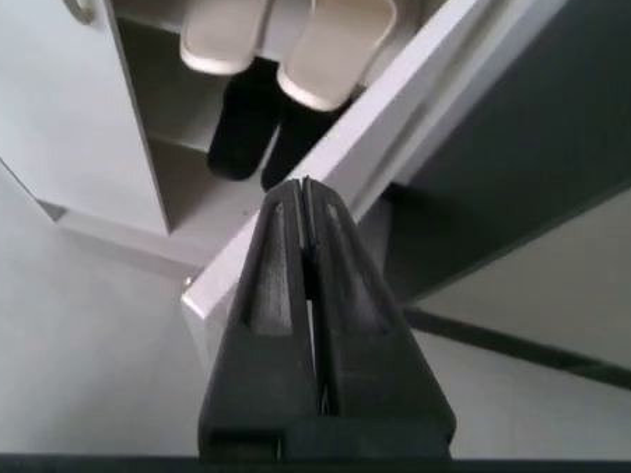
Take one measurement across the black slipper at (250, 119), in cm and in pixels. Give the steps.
Actual size ≈ 8.7 cm
Edges: (222, 112), (276, 127)
Apparent size = √((276 - 222)² + (127 - 112)²) = 56 px
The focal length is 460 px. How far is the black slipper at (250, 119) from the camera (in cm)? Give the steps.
Depth = focal length · actual size / apparent size = 460 · 8.7 / 56 = 71.5 cm
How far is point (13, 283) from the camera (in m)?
1.018
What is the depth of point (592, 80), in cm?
48.3
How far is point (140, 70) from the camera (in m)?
0.751
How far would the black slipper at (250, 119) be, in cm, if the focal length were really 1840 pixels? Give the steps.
Depth = focal length · actual size / apparent size = 1840 · 8.7 / 56 = 285.9 cm
